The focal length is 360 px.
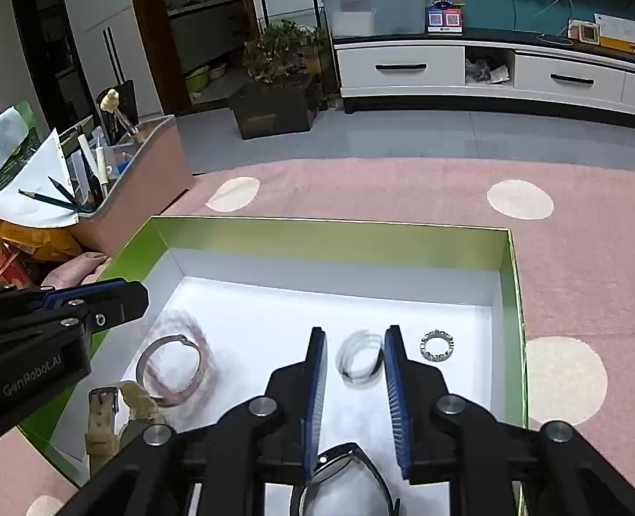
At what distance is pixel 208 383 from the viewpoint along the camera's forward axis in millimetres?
238

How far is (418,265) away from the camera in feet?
0.75

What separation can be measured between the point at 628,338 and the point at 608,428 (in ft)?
0.25

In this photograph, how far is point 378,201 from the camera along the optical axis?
0.36 m

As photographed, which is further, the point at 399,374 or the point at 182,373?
the point at 182,373

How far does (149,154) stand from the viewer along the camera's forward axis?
1.285 feet

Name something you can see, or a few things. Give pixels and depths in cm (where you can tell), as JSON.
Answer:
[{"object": "black watch", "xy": [345, 508], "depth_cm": 16.0}, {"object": "cream-strapped watch", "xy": [112, 416], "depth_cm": 16.6}, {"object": "thin black bangle", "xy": [359, 354]}, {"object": "pink bead bracelet", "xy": [183, 364]}, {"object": "small toothed ring", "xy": [437, 343]}]

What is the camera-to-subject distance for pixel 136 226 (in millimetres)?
398

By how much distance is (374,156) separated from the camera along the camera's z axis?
1.36 meters

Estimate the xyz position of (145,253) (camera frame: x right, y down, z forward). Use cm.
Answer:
(-14.5, -0.3, 27.7)

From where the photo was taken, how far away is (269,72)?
66.78 inches

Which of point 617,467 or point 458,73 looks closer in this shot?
point 617,467

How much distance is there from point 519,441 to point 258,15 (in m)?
2.19

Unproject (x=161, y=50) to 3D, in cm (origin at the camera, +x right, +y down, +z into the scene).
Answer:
(-118.4, -148.0, 211.9)

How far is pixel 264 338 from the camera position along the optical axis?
0.851ft

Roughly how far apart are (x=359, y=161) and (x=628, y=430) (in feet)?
1.26

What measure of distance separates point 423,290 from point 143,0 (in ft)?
8.84

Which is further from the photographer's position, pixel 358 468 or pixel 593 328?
pixel 593 328
